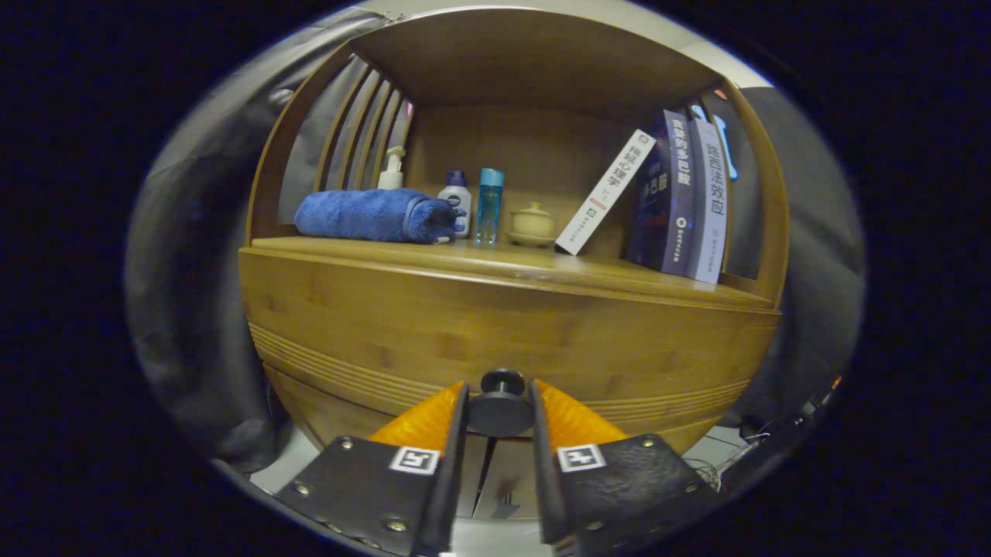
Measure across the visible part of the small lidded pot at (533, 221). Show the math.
Actual size ~ 6.5 cm
Opposite edges: (511, 224), (553, 224)
Apparent size = 553 - 511 = 42 px
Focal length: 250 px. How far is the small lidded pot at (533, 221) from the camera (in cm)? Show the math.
Distance = focal length * actual size / apparent size = 250 * 6.5 / 42 = 38.7 cm
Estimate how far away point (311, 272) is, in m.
0.143
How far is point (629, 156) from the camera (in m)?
0.265
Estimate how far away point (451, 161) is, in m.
0.447
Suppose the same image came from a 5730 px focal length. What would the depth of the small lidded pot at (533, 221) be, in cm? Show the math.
Distance = focal length * actual size / apparent size = 5730 * 6.5 / 42 = 886.8 cm
